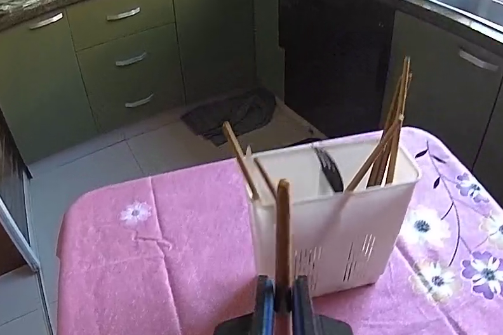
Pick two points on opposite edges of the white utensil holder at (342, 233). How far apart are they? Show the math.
Real size ≈ 13.8 cm
Opposite edges: (251, 228), (408, 205)
Apparent size = √((408 - 251)² + (228 - 205)²) = 159 px
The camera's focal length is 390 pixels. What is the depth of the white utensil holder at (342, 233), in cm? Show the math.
Depth = focal length · real size / apparent size = 390 · 13.8 / 159 = 33.8 cm
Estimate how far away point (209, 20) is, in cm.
169.9
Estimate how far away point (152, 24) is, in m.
1.559
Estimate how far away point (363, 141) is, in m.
0.351
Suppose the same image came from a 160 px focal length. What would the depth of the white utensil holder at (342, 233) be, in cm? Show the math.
Depth = focal length · real size / apparent size = 160 · 13.8 / 159 = 13.9 cm
